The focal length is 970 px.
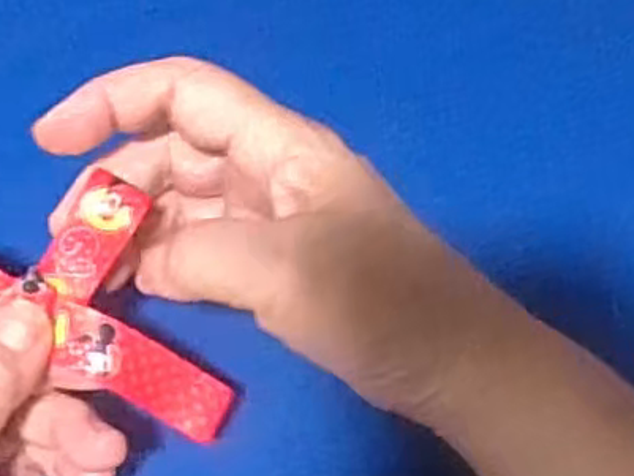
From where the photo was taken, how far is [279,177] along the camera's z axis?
289mm

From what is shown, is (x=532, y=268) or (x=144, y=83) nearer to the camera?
(x=144, y=83)

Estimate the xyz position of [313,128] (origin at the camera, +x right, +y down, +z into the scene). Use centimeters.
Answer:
(-0.1, -3.3, 29.2)

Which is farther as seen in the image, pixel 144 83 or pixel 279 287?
pixel 144 83

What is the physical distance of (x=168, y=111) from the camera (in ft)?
0.984

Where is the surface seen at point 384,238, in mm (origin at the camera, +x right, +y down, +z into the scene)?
(19, 0, 270)

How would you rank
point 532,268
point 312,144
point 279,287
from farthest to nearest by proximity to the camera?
point 532,268 > point 312,144 > point 279,287

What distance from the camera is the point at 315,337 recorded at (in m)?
0.266

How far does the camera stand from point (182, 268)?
0.928 feet

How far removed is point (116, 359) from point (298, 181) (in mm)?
80

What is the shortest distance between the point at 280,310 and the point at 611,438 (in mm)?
98

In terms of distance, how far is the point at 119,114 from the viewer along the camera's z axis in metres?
0.299

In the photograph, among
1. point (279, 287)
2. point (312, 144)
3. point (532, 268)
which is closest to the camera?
point (279, 287)

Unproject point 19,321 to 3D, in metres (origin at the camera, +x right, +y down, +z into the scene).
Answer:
(-0.091, 0.026, 0.294)

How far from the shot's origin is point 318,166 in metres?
0.283

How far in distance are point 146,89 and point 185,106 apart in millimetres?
14

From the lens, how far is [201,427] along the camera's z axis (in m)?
0.317

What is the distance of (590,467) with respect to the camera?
0.270 metres

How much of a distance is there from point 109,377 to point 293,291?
0.075 meters

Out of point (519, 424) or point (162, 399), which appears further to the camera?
point (162, 399)

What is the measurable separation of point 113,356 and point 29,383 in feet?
0.086

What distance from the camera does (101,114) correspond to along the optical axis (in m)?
0.299
